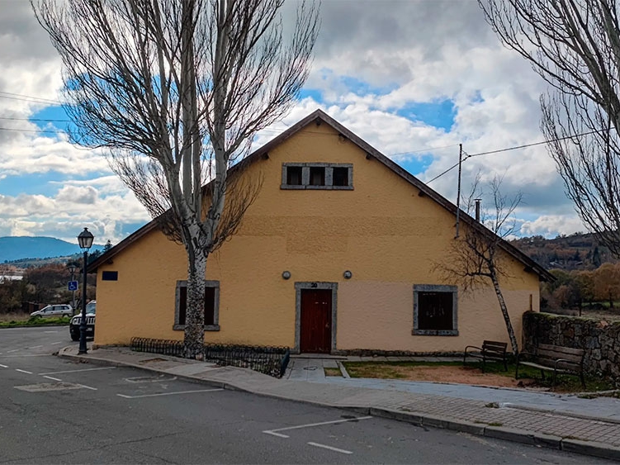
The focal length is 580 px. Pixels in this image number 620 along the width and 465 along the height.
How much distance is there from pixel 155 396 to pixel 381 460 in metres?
5.89

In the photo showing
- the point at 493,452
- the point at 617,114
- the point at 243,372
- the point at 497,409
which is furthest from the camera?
the point at 243,372

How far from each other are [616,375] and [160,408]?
9.74 metres

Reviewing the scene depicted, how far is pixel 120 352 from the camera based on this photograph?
18088mm

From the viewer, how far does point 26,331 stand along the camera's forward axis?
29.9 metres

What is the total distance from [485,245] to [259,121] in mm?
8019

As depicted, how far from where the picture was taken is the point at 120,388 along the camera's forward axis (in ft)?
40.7

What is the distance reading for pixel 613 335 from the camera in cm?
1327

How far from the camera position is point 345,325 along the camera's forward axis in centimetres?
1901

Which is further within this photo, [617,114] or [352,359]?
[352,359]

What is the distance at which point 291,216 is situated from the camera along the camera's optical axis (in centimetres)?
1940

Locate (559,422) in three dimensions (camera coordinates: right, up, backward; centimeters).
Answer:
(373, -284, -878)

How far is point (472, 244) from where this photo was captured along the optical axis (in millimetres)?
17859

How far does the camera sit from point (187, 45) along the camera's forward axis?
1560cm

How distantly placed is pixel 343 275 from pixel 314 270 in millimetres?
985

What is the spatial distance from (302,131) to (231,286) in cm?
567

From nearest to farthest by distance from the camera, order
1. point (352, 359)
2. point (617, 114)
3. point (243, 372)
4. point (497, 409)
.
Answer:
point (497, 409)
point (617, 114)
point (243, 372)
point (352, 359)

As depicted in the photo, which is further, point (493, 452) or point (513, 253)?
point (513, 253)

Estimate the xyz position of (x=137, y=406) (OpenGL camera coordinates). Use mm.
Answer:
(-3049, -3077, -10309)

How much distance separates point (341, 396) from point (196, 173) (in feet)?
26.2

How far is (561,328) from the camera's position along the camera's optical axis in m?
16.5

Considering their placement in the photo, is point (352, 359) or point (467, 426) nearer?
point (467, 426)

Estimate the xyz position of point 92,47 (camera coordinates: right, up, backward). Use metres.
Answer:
(-5.77, 4.89, -15.42)
